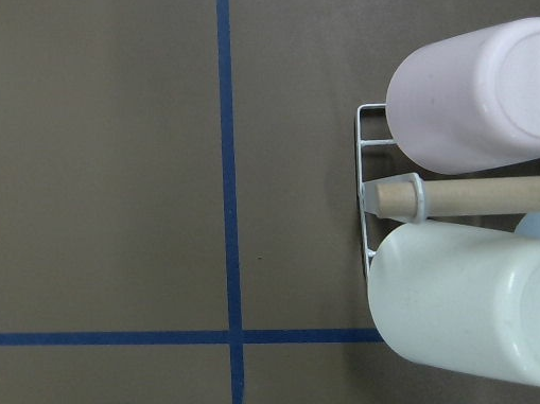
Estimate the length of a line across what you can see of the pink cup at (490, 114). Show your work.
Physical size ≈ 6.2 cm
Opposite edges: (472, 32), (502, 165)
Size in pixels = √((502 - 472)² + (165 - 32)²) = 136 px
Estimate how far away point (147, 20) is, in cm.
39.2
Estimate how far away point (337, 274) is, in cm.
35.6
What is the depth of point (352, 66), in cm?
36.6
